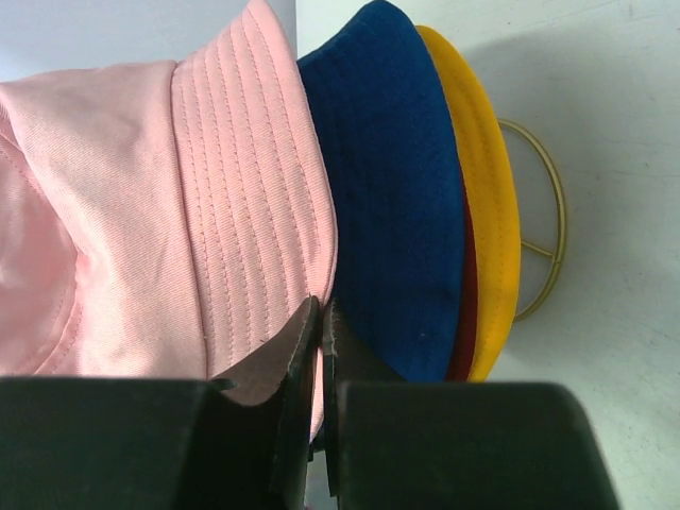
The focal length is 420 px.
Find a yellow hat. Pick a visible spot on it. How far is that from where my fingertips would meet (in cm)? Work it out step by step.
Where the fingertips would meet: at (322, 307), depth ≈ 14.9 cm
Yellow hat: at (487, 174), depth ≈ 15.5 cm
Ahead = object depth - fingertip depth = 15.5 - 14.9 = 0.6 cm
Right of the fingertips ≈ 6.1 cm
Down from the fingertips ≈ -4.9 cm
Straight-line distance = √(ahead² + right² + down²) = √(0.6² + 6.1² + (-4.9)²) = 7.8 cm
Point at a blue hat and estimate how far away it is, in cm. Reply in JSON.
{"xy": [374, 90], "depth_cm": 16.0}
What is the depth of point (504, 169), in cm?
15.5
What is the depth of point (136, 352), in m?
0.173
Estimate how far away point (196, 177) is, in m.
0.170
